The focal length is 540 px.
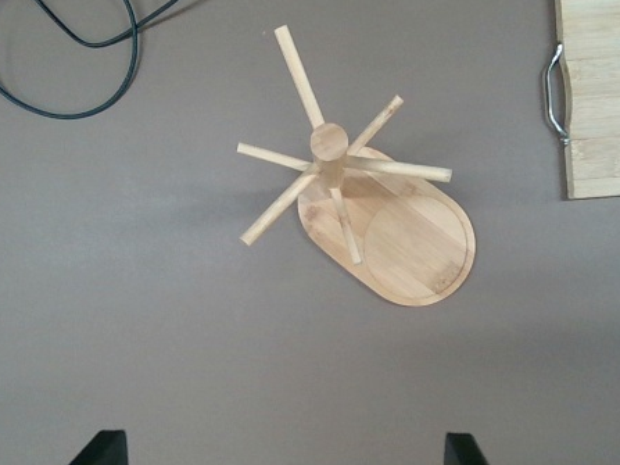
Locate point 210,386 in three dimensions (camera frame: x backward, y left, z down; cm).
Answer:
(-63.7, 12.0, 18.5)

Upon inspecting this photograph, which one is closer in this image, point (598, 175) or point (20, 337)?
point (598, 175)

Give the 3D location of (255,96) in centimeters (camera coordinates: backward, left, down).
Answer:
(-64.2, 6.3, -15.9)

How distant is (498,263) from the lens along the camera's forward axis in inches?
24.54

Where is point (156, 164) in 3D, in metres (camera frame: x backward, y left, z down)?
(-0.646, 0.183, -0.080)

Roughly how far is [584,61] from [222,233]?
1.500 feet

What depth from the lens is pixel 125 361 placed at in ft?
2.11

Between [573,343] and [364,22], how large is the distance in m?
0.45

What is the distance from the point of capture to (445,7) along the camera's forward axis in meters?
0.63

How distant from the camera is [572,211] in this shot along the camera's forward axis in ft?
2.04

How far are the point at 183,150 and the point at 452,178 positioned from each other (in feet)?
1.04

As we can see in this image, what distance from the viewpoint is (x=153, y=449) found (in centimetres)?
63.8

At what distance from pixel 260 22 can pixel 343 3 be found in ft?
0.33

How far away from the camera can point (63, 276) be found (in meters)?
0.65

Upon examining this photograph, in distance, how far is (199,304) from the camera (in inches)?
25.19

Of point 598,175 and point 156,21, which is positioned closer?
point 598,175

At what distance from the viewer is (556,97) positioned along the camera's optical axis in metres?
0.62

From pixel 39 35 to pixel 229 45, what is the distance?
0.23 m

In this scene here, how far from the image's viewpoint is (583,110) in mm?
606

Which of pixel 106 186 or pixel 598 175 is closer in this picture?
pixel 598 175

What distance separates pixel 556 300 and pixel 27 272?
24.90 inches
